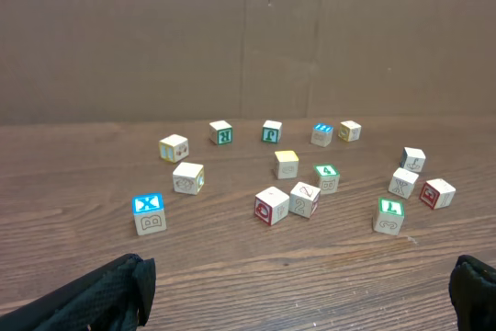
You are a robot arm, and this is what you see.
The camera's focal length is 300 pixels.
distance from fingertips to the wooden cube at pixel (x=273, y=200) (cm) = 25.6
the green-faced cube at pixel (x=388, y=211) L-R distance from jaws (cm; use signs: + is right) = 11.6
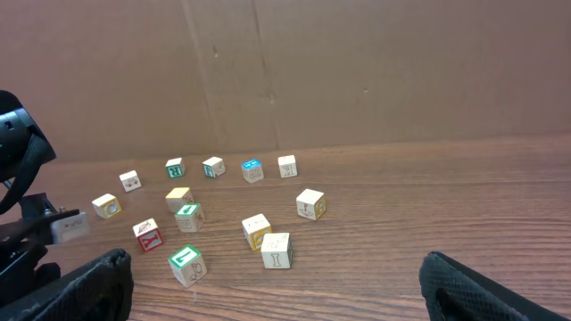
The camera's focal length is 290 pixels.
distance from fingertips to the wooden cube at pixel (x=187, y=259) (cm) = 27.4
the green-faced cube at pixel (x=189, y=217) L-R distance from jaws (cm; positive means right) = -13.7
